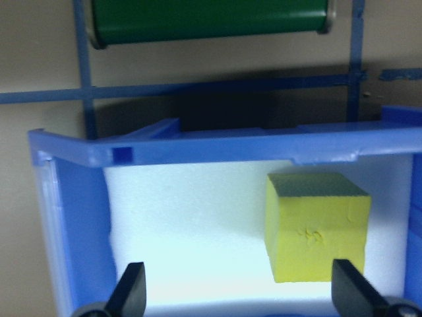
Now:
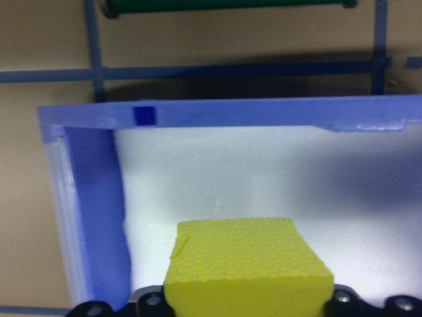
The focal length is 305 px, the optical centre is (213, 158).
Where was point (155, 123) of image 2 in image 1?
[132, 161]
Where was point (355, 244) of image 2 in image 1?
hidden
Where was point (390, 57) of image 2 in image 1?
[365, 70]
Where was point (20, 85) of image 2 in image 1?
[12, 106]
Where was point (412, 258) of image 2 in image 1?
[389, 262]
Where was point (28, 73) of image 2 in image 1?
[19, 94]
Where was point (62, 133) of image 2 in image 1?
[50, 158]
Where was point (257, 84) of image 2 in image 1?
[239, 99]
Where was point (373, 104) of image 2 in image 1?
[329, 140]
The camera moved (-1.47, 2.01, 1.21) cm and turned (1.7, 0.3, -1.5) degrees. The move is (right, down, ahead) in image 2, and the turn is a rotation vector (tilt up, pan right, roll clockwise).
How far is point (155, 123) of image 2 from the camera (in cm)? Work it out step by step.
Same point in image 1: (132, 161)
Lens distortion: small
Without the rotation = (132, 161) rotated by (-1.7, -0.3, 1.5) degrees = (130, 168)
Shift in y = 168 − 123 = 45 px
Pixels from centre = 168 − 158 = 10 px
Depth = (focal length × move down − pixels from centre × move ahead) / shift = (305 × 2.01 − 10 × 1.21) / 45 = (613.05 − 12.1) / 45 = 600.95 / 45 = 13.4 cm
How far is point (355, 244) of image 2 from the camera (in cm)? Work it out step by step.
Same point in image 1: hidden, so can't triangulate
Depth ≈ 25.0 cm
